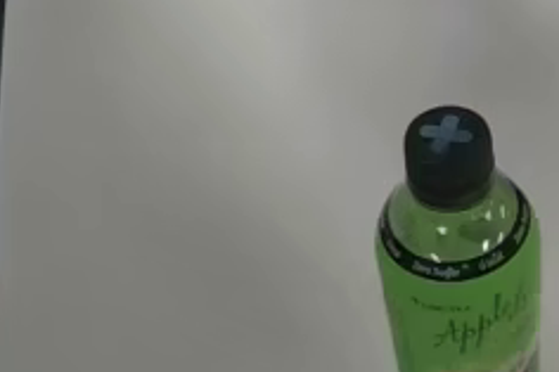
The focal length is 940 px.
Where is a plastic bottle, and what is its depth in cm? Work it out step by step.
Location: (460, 266)
Edges: (384, 292), (538, 292)
Size in pixels = 538 - 384 = 154 px
Actual size: about 5.9 cm
Depth = focal length * actual size / size in pixels = 940 * 5.9 / 154 = 36.0 cm
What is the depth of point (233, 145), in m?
0.618
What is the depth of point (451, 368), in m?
0.369
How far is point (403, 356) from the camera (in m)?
0.388
